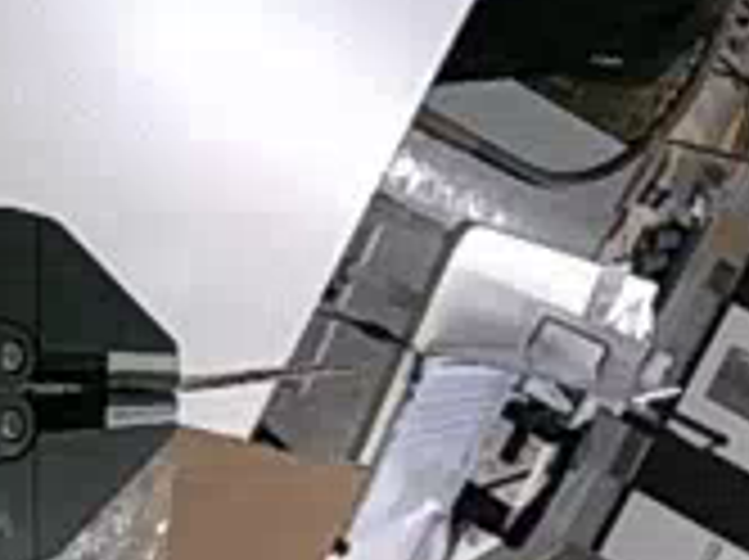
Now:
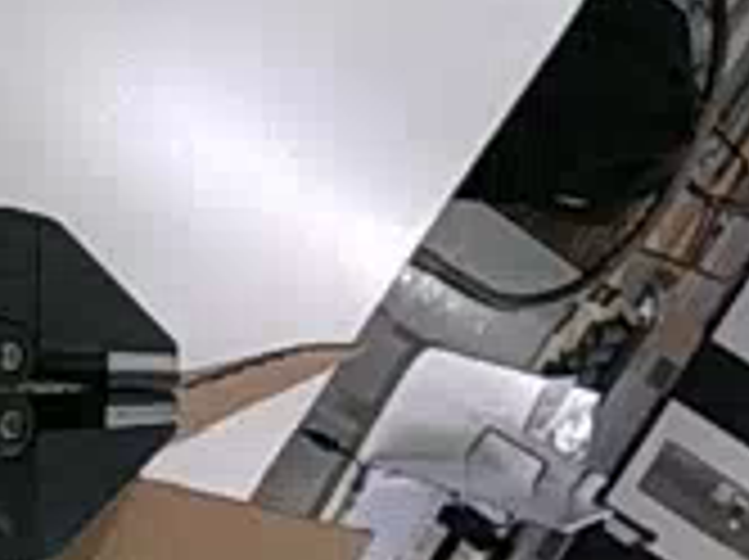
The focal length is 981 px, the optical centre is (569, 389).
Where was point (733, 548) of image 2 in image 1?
out of view
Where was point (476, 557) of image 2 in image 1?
[545, 449]
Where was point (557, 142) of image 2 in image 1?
out of view
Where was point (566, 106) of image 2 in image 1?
out of view
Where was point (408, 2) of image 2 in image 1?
out of view
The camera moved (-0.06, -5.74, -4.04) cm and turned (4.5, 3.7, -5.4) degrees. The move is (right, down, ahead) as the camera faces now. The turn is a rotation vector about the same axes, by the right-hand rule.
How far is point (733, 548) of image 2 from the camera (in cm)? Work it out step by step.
In image 1: out of view, so can't triangulate
Depth by eye ≈ 969.9 cm
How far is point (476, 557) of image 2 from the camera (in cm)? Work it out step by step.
In image 1: (545, 449)
Lens distortion: small
With the camera's turn undone = (545, 449) rotated by (-4.5, -3.7, 5.4) degrees = (472, 522)
Disparity in y = 522 - 557 = -35 px
Pixels from centre = 522 - 389 = 133 px
Depth = (focal length × move down - pixels from centre × move ahead) / disparity = (981 × (-5.74) - 133 × (-4.04)) / (-35) = (-5630.94 - (-537.32)) / (-35) = -5093.62 / (-35) = 145.5 cm
